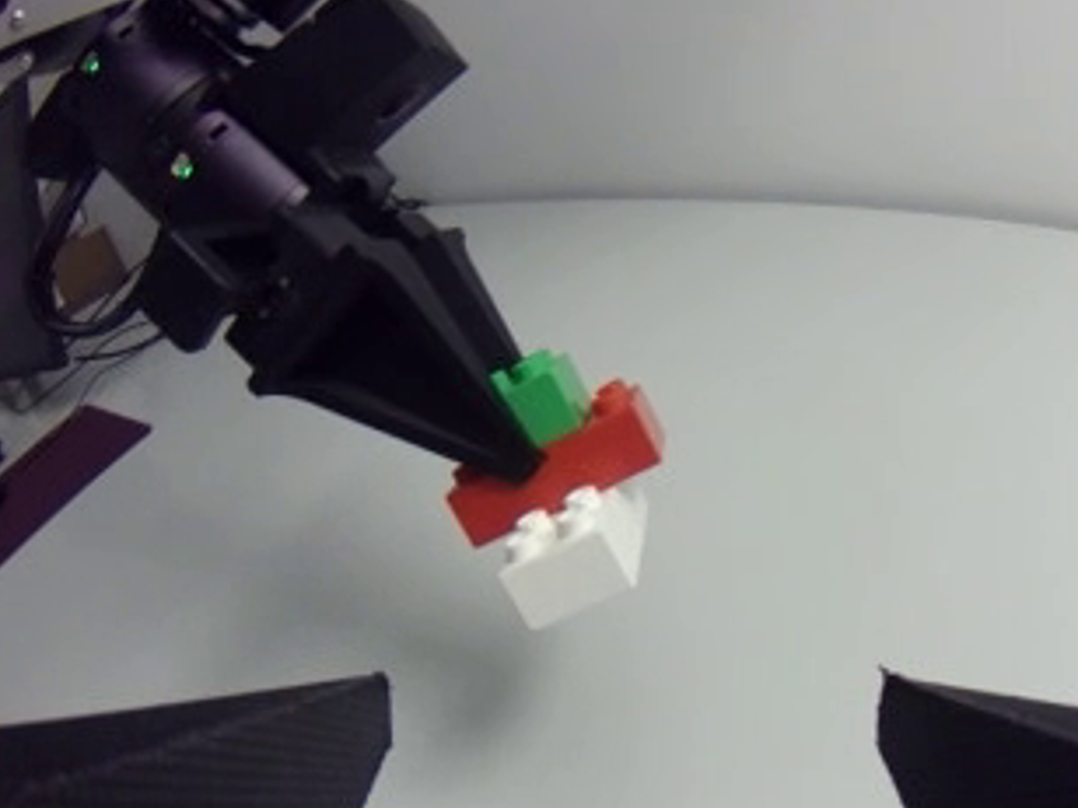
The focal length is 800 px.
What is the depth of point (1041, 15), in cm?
52.1
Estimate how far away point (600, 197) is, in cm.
91.4
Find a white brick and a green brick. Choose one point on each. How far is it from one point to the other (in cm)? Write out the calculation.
White brick: pixel (575, 557), depth ≈ 20.4 cm
Green brick: pixel (544, 393), depth ≈ 21.9 cm
Gap across the image ≈ 4.5 cm
Depth gap = 21.9 - 20.4 = 1.5 cm
Total distance = sqrt(gap across the image^2 + depth gap^2) = sqrt(4.5^2 + 1.5^2) = 4.7 cm
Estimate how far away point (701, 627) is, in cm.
36.2
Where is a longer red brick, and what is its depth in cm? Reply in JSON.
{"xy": [561, 459], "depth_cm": 22.5}
